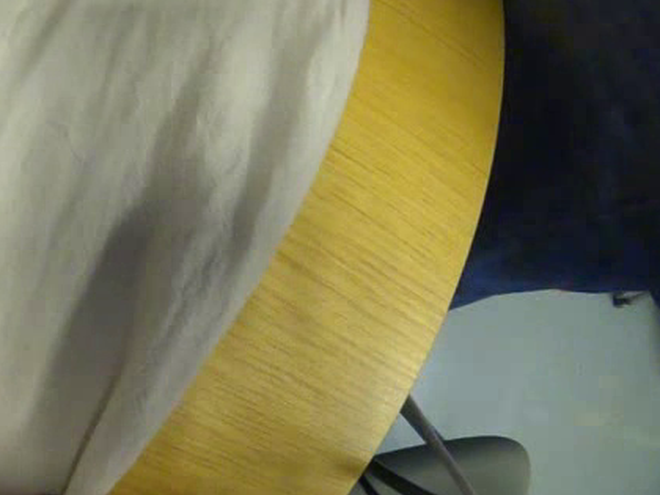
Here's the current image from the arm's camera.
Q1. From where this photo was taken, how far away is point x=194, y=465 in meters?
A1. about 0.122m

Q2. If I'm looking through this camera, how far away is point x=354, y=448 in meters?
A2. about 0.146m

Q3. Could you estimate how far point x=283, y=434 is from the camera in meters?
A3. about 0.135m

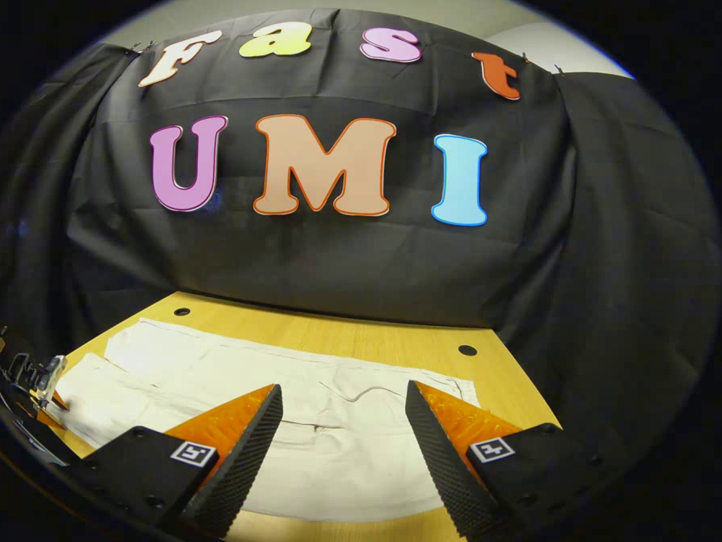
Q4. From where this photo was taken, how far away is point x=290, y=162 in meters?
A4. about 0.599m

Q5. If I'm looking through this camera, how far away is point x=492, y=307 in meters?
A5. about 0.764m

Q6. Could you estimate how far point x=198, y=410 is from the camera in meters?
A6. about 0.321m

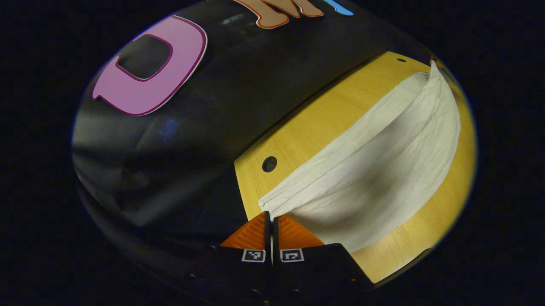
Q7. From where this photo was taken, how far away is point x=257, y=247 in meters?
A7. about 0.072m

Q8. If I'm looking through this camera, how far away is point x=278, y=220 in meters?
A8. about 0.113m

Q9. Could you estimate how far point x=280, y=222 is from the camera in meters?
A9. about 0.109m

